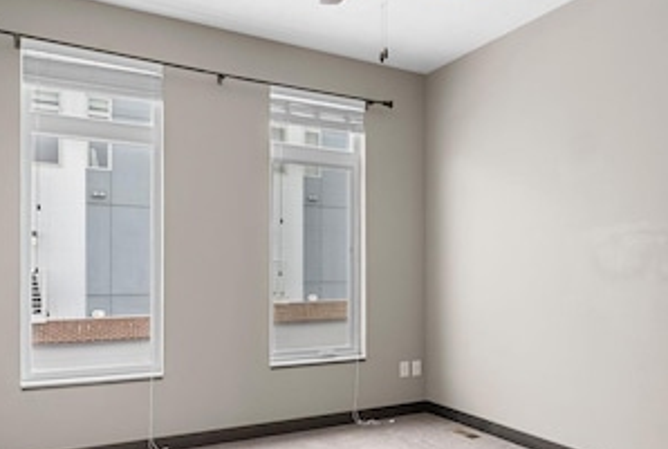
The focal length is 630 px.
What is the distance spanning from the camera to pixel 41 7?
4.08 metres

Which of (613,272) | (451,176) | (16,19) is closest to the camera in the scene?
(613,272)

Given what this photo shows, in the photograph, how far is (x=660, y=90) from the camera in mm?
3024

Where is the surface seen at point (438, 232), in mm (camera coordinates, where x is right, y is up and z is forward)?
(850, -70, 4889)

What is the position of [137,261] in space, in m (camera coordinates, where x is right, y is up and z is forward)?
(-1.18, -0.25, 4.25)

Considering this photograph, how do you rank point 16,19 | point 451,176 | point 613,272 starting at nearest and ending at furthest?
point 613,272, point 16,19, point 451,176

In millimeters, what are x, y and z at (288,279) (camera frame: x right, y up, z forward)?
(-291, -412, 4642)

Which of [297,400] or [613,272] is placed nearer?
[613,272]

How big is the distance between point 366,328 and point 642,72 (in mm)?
2676

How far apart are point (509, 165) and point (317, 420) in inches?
89.9

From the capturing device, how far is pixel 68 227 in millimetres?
4130

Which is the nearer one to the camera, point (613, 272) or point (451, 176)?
point (613, 272)

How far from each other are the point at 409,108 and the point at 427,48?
2.03ft

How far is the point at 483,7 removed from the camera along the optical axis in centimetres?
382

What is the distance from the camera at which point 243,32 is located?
4522 millimetres

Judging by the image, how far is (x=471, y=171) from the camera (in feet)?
14.8

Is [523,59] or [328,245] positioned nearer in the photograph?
[523,59]

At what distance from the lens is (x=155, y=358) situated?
4.17 m

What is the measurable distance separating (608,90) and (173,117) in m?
2.68

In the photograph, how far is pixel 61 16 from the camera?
162 inches

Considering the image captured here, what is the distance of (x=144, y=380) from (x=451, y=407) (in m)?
2.15

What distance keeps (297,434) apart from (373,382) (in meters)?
0.70

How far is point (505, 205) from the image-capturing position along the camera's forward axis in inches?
164
